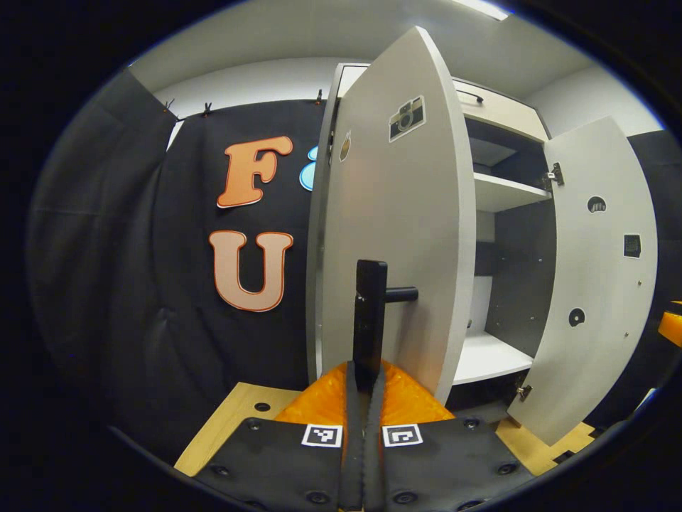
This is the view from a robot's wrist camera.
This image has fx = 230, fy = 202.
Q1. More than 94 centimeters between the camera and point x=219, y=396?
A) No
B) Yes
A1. A

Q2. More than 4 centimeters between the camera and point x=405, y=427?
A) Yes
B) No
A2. A

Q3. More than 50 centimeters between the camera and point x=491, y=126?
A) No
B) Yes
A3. A

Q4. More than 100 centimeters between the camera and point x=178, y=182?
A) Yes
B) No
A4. B

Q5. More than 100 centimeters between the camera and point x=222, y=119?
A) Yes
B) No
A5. B

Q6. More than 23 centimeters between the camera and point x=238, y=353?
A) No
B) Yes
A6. B

